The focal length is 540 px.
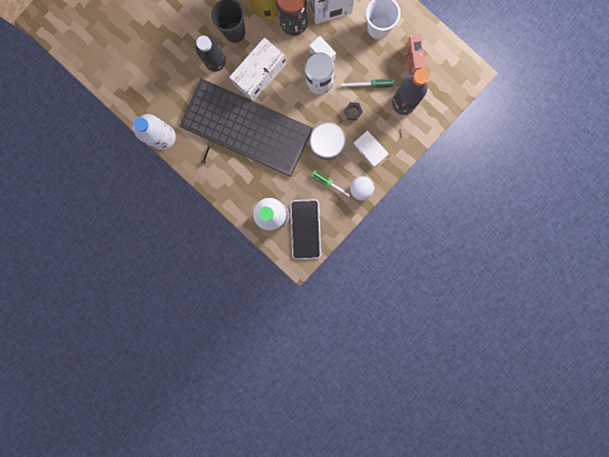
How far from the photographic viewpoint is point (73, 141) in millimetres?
2051

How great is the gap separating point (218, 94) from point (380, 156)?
0.421 metres

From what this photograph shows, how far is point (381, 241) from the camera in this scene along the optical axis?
201.5cm

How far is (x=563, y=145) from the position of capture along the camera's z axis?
199.5 centimetres

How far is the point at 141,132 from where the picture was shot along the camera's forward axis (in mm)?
1196

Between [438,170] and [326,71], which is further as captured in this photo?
[438,170]

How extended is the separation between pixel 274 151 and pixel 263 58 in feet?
0.715

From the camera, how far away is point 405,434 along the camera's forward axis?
2012 mm

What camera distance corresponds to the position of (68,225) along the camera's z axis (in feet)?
6.732

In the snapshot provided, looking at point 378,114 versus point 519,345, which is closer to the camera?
point 378,114

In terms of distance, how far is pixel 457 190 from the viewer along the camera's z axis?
79.01 inches

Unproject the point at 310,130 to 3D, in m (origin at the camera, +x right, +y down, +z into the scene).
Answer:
(0.016, -0.237, 1.315)

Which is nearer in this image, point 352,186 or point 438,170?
point 352,186

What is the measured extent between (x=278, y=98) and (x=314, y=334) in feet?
3.280

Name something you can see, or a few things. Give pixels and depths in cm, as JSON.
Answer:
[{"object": "keyboard", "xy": [246, 127], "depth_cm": 132.0}, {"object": "box", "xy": [415, 53], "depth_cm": 125.4}, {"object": "bottle", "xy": [410, 92], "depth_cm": 115.7}, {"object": "phone", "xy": [305, 229], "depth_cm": 132.1}]

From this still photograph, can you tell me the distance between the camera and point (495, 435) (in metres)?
2.002

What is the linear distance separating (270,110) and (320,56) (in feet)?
0.617

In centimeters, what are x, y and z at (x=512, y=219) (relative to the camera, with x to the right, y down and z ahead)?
(76.8, -3.2, 200.1)
